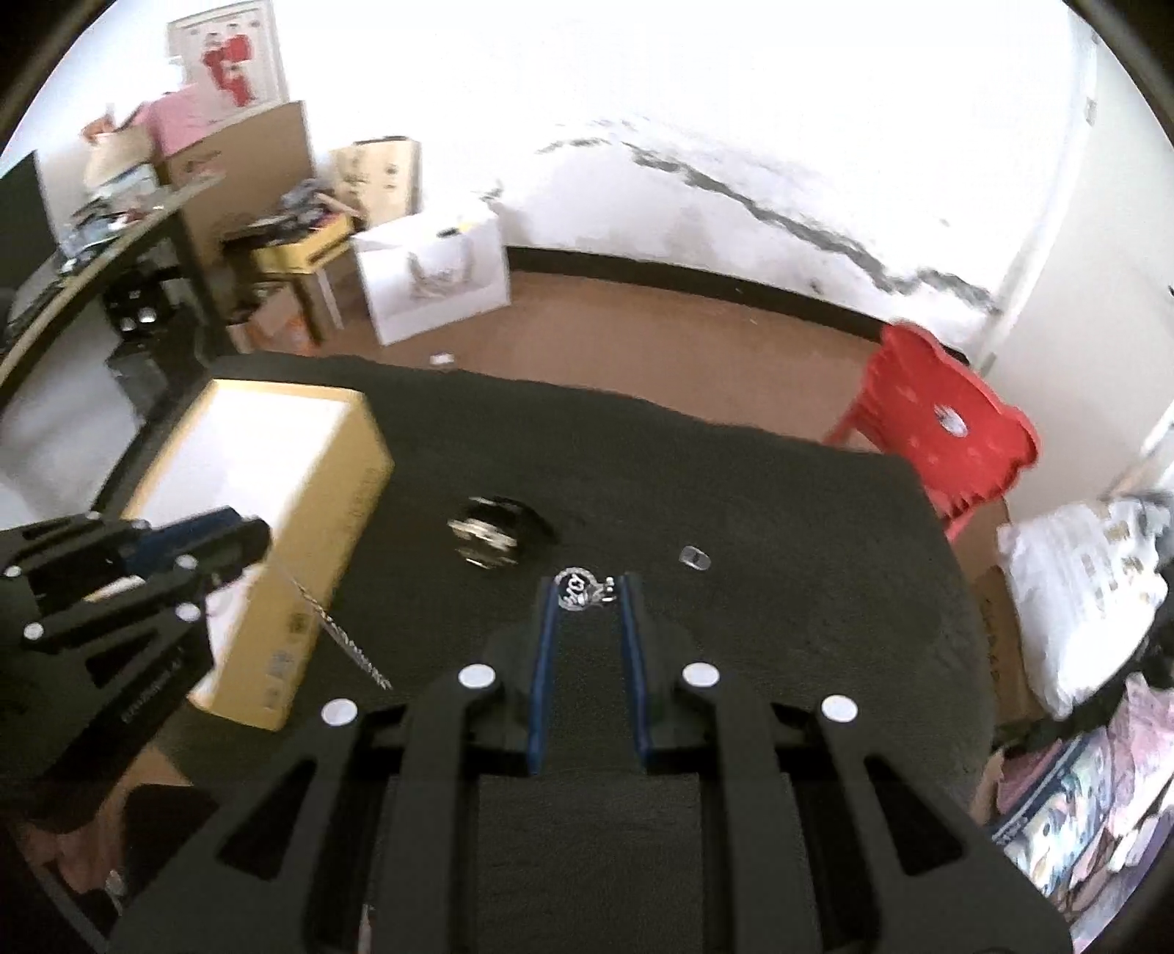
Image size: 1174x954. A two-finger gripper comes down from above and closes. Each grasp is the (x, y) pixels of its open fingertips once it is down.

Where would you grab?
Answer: [[489, 571], [522, 498]]

